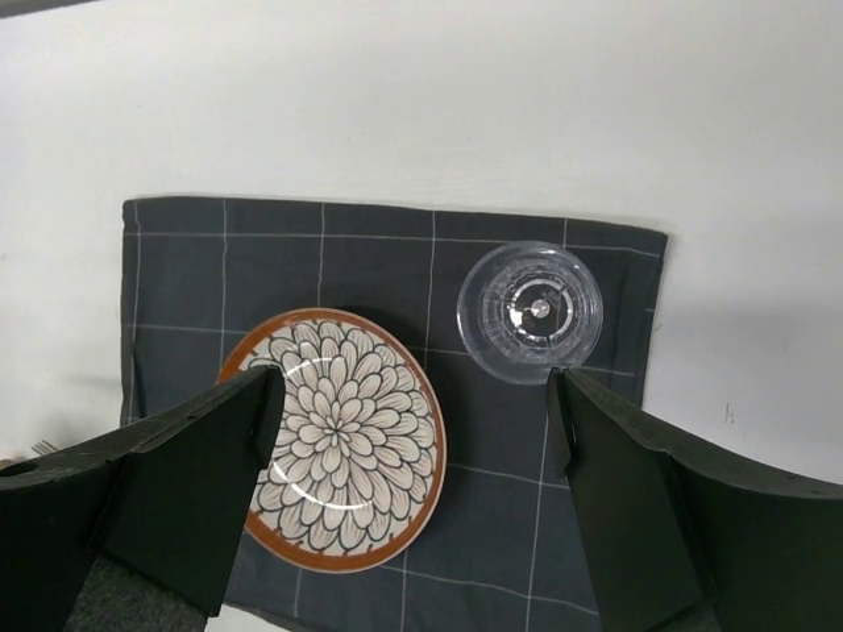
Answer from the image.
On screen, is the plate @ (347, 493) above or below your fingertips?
below

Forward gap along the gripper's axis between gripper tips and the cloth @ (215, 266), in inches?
9.7

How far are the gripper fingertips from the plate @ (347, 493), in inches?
12.2

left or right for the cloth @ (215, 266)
left

